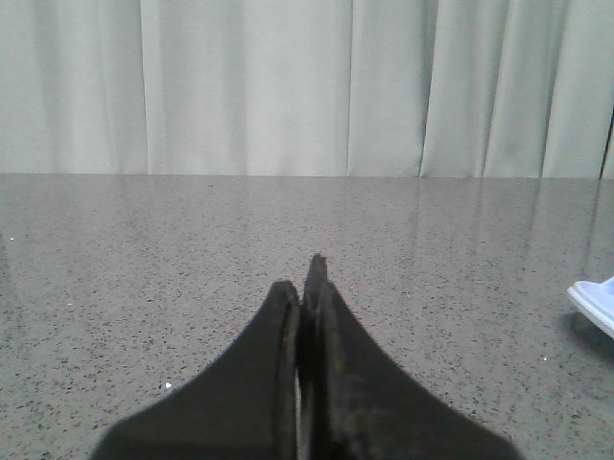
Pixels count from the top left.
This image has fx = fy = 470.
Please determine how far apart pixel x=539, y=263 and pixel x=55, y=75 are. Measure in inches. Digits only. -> 27.0
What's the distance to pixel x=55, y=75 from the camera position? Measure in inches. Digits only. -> 27.4
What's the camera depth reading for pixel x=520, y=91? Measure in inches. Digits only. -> 28.6
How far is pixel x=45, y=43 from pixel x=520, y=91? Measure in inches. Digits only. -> 27.8
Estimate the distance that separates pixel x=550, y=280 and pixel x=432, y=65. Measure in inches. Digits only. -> 16.2
